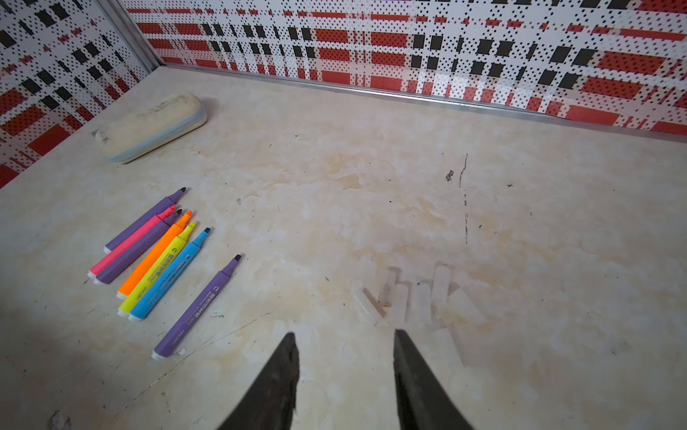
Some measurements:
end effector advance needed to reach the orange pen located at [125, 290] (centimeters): 15
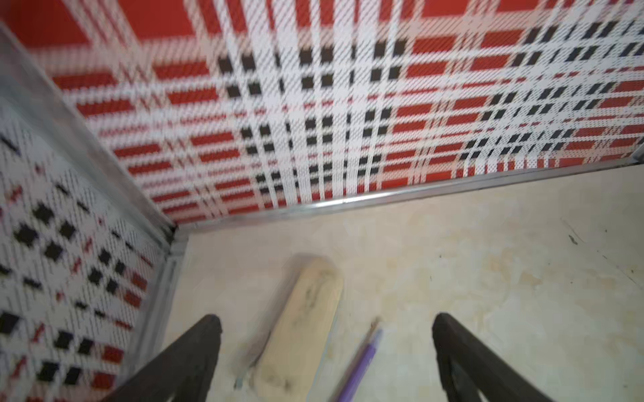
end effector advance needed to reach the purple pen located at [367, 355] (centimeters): 13
